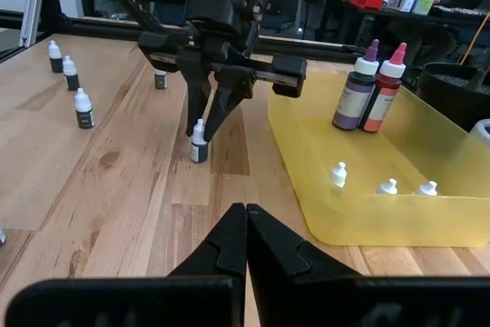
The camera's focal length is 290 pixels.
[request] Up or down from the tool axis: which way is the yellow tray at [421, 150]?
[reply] Down.
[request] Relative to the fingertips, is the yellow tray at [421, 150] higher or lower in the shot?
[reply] Higher.
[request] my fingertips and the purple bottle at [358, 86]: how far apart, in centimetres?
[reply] 35.9 cm.
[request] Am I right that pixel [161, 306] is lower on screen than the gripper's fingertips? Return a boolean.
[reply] True.
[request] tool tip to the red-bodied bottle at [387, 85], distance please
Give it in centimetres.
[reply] 37.8 cm.
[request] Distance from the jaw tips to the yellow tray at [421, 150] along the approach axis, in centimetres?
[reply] 25.0 cm.
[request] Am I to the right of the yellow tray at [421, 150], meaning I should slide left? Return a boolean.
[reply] False
